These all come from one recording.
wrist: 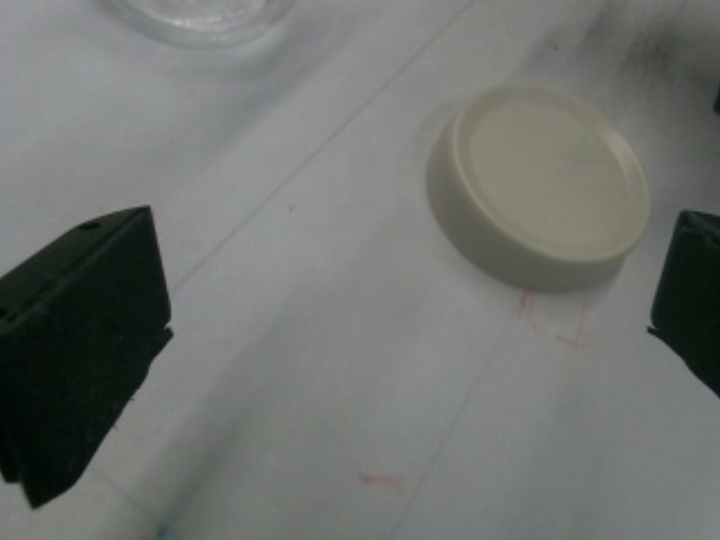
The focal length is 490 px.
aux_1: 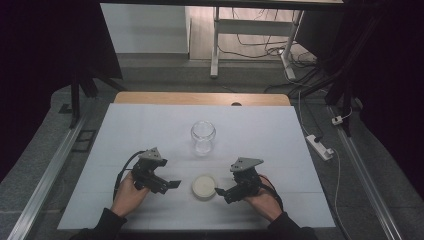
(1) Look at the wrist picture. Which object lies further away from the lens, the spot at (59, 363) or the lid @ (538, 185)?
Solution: Between the spot at (59, 363) and the lid @ (538, 185), the object deeper in the scene is the lid @ (538, 185).
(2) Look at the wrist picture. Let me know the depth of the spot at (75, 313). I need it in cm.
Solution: Along the camera's viewing axis, the spot at (75, 313) is 6.5 cm out.
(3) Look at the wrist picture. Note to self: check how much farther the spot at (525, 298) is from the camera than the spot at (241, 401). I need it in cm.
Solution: The spot at (525, 298) is more remote from the camera than the spot at (241, 401) by 3.3 cm.
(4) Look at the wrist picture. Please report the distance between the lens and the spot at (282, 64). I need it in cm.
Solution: The camera sees the spot at (282, 64) at a depth of 19.8 cm.
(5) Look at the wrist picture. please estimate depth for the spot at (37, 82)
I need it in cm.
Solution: In camera coordinates, the spot at (37, 82) has a depth of 17.3 cm.
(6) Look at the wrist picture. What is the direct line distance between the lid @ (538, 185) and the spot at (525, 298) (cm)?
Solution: distance from the lid @ (538, 185) to the spot at (525, 298) is roughly 4.0 cm
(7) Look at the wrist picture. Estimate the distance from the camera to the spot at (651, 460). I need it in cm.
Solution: The spot at (651, 460) sits 15.3 cm from the camera.
